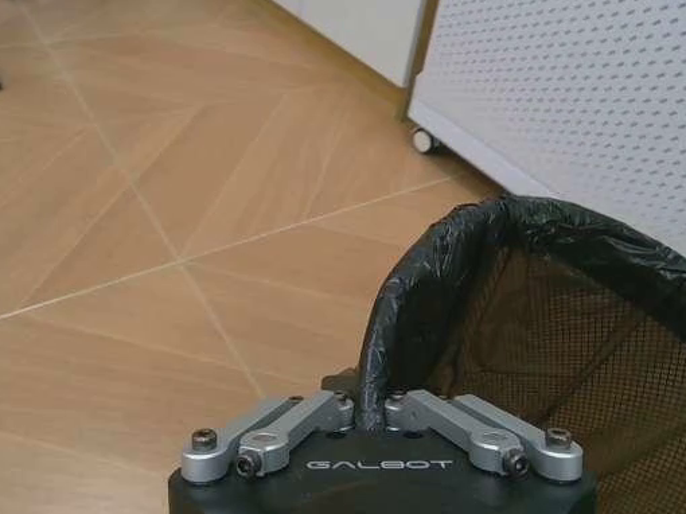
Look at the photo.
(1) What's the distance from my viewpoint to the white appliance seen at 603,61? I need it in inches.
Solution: 26.7 in
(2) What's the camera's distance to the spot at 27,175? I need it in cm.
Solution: 84.1 cm
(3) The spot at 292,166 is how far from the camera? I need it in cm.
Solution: 92.9 cm
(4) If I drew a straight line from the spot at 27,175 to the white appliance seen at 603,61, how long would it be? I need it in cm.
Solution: 86.1 cm
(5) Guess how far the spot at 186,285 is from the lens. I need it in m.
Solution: 0.702 m
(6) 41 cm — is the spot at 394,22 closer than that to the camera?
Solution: No
